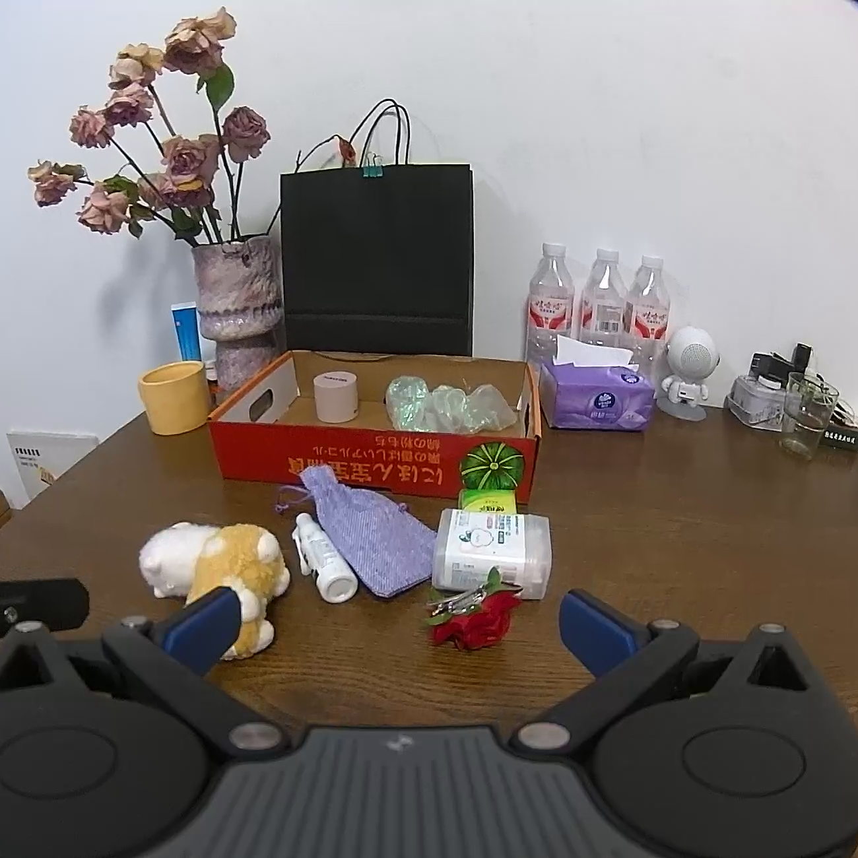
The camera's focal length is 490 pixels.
Question: If a label said the black paper bag at pixel (377, 251) is shorter than the yellow mug, would the label be inaccurate?
A) yes
B) no
Answer: A)

Question: If someone blew on the yellow mug from the side facing the middle of the photo, which way would it drift in the image, left or right?
A) right
B) left
Answer: B)

Question: Of the statements the plush toy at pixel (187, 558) is nearer or the yellow mug is nearer, regarding closeness to the lens, which one is an error?
A) the plush toy is nearer
B) the yellow mug is nearer
Answer: B)

Question: To focus on the plush toy instead of the yellow mug, should a photographer set the lens farther or nearer?
A) farther
B) nearer
Answer: B)

Question: To protect a centred gripper from the plush toy, on which side should a bumper pad go, left or right?
A) left
B) right
Answer: A)

Question: Would swinging the camera right bring the plush toy closer to the middle of the image?
A) no
B) yes
Answer: A)

